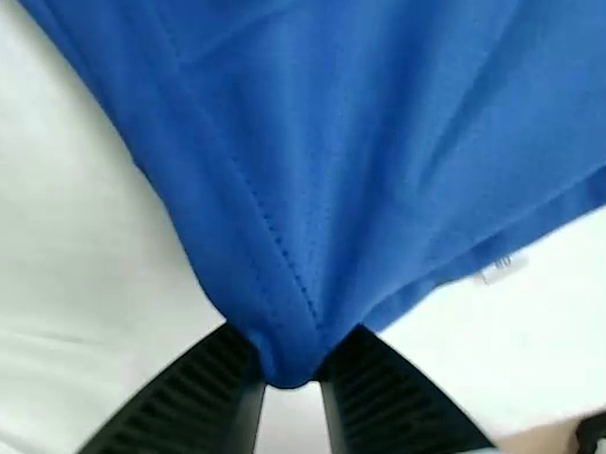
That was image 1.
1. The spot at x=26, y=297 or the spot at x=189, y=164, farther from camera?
the spot at x=26, y=297
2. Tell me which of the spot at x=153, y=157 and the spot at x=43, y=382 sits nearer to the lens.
the spot at x=153, y=157
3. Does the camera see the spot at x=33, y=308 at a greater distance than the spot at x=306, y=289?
yes
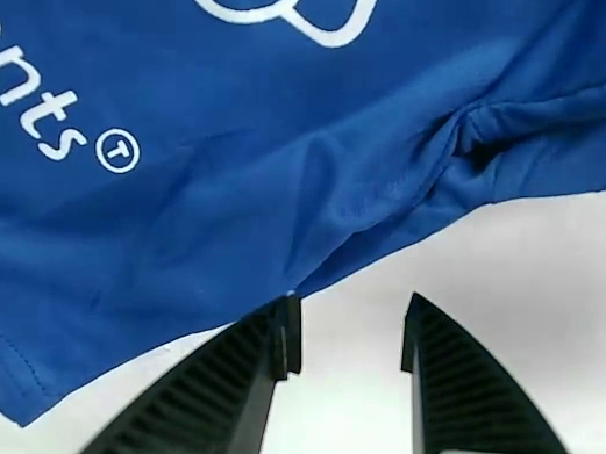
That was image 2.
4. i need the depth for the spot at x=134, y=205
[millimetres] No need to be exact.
158 millimeters
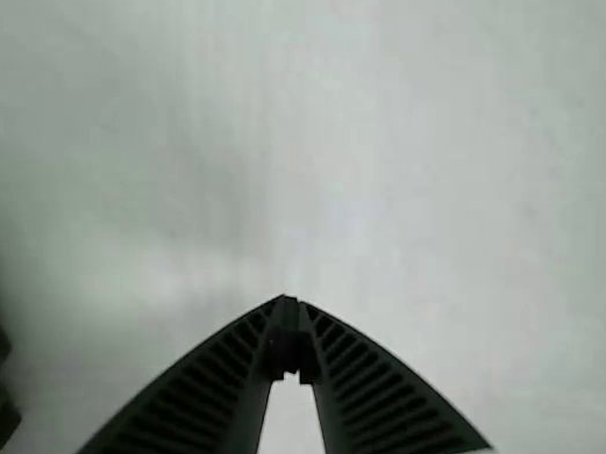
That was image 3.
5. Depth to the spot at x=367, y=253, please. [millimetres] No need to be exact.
142 millimeters
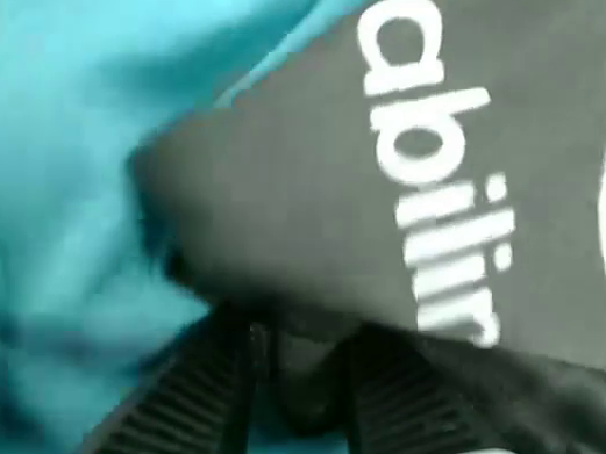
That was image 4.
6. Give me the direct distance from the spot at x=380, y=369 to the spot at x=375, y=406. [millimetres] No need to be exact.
11 millimeters
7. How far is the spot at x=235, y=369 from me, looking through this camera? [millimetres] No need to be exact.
102 millimeters
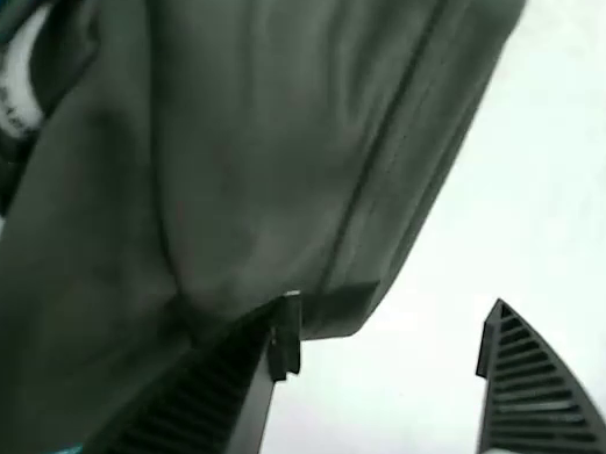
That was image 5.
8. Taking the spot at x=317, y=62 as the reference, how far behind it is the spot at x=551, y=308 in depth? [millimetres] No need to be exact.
47 millimeters
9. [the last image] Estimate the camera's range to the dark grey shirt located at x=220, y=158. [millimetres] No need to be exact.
113 millimeters
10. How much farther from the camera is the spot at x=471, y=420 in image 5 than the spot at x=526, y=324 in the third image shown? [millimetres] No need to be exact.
39 millimeters
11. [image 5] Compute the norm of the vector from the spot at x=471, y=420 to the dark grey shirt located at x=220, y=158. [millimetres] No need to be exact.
135 millimeters
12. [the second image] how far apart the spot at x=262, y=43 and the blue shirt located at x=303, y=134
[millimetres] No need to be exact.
25 millimeters
